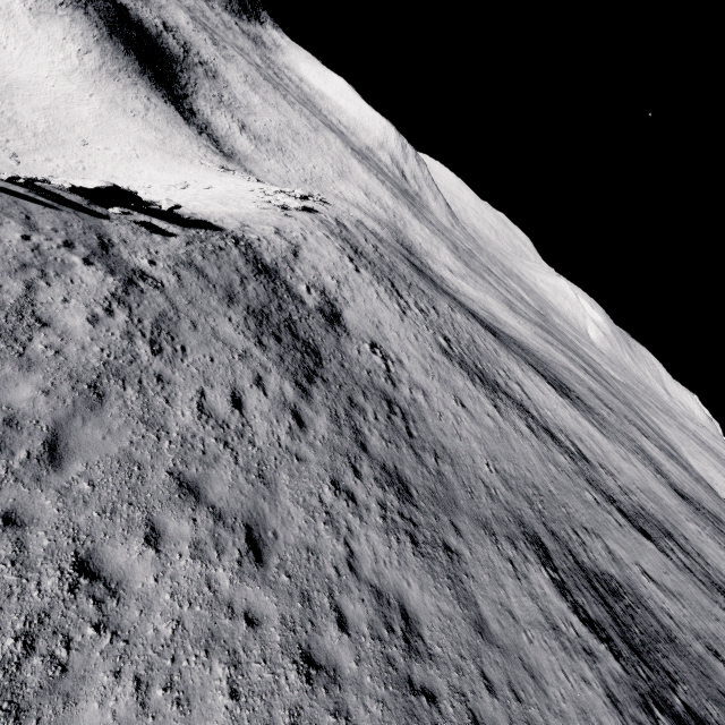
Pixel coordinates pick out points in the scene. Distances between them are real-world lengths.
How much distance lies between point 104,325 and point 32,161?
5212cm

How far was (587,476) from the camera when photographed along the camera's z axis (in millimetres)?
25312

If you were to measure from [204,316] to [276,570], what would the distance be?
26.7 feet

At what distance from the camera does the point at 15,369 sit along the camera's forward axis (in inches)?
282

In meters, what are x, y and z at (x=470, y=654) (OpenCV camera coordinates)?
(2.62, 7.07, 8.79)

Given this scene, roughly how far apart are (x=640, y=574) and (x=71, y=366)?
25111 mm

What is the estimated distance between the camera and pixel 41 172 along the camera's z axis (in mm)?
41594

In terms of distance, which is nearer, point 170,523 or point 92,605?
point 92,605

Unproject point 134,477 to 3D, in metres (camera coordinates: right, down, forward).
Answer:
(-4.46, 2.25, 7.08)

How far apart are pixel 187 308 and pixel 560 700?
1518 cm

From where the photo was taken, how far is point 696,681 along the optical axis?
44.7 feet

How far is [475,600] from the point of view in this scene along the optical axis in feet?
33.7

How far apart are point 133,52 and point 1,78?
25.4m

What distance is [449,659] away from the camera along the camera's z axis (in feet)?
27.3

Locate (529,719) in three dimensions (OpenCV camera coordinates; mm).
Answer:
(3868, 8273, 8391)

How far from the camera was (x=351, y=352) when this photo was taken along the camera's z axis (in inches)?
656

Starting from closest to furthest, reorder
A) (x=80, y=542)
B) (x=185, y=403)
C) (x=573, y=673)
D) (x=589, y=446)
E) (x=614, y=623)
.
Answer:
1. (x=80, y=542)
2. (x=185, y=403)
3. (x=573, y=673)
4. (x=614, y=623)
5. (x=589, y=446)

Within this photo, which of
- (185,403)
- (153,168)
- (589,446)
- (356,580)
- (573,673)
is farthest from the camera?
(153,168)

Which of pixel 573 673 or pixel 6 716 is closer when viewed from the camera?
pixel 6 716

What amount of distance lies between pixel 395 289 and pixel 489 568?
2194cm

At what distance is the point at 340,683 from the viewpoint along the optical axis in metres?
6.61

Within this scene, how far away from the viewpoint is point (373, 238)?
130ft

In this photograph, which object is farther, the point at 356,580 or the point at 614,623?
the point at 614,623
